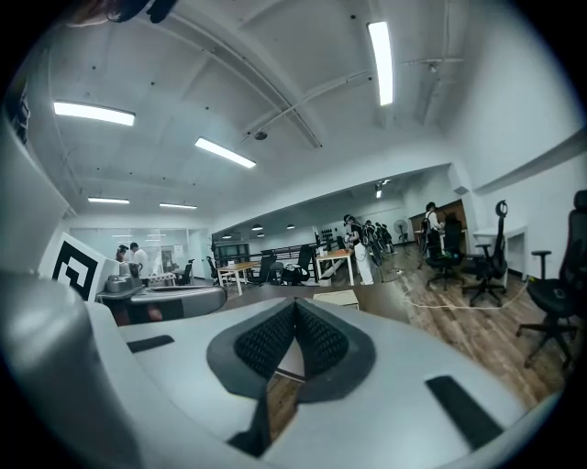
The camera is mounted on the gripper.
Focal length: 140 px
Question: Need the closer of the spot at (354, 269) and the spot at (393, 136) to the camera.
Answer: the spot at (393, 136)

Question: Camera-to-spot at (215, 278) range?
Answer: 14.5 feet

Question: distance the spot at (354, 269) and the spot at (332, 143)
Answer: 11.6 feet

